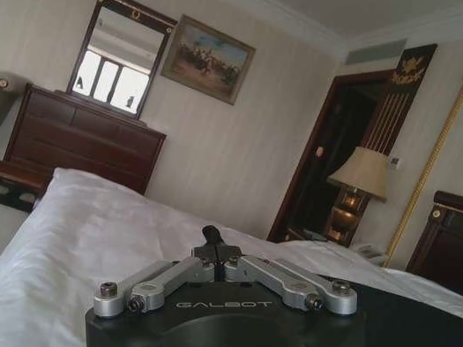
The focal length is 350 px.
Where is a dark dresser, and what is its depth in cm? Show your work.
Location: (63, 130)
Edges: (17, 121), (154, 165)
Size in pixels = √((154 - 17)² + (165 - 121)²) = 144 px
Actual size ≈ 114.7 cm
Depth = focal length × actual size / size in pixels = 350 × 114.7 / 144 = 278.8 cm
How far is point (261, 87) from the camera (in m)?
3.637
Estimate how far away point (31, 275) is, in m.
0.632
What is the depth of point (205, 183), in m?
3.684
